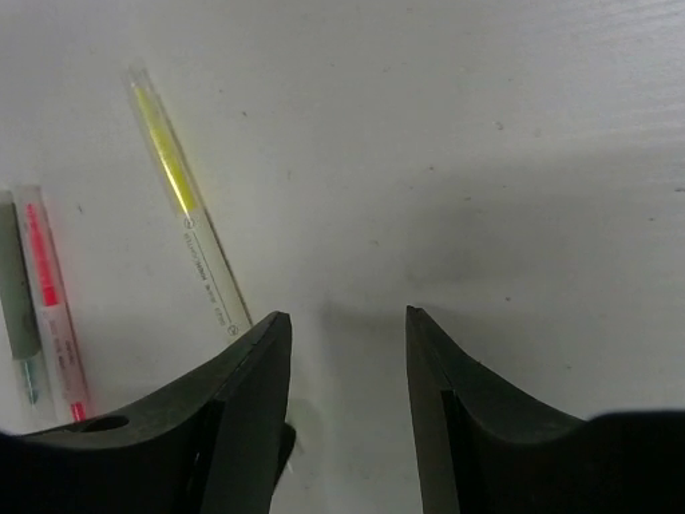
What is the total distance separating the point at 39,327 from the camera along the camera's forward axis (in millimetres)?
262

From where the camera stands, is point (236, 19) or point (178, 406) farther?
point (236, 19)

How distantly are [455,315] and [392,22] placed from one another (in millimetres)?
83

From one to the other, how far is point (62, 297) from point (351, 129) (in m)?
0.17

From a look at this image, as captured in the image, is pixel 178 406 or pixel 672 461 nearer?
pixel 672 461

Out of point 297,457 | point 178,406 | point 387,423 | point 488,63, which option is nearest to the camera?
point 178,406

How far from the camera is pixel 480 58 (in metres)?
0.13

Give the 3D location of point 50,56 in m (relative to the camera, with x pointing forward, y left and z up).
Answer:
(0.207, 0.113, 0.077)

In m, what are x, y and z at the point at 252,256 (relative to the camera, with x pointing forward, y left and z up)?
(0.185, 0.031, 0.000)

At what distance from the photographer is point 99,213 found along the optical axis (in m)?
0.22

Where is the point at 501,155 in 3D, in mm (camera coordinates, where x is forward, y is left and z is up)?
(136, -41, 26)

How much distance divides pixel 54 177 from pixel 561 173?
0.656 ft

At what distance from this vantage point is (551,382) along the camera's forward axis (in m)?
0.14

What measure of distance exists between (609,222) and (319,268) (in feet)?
0.29

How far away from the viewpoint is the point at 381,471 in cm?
18.3

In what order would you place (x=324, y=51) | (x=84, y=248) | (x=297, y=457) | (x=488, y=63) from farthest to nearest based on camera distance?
(x=84, y=248) → (x=297, y=457) → (x=324, y=51) → (x=488, y=63)

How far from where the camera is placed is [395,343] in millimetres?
167

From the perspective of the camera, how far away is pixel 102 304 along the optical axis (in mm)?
233

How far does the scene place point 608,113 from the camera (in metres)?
0.12

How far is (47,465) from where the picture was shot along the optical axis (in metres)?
0.04

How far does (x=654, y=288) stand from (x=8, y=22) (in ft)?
0.81

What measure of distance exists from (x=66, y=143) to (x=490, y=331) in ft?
0.59

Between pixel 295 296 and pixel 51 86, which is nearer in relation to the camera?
pixel 295 296
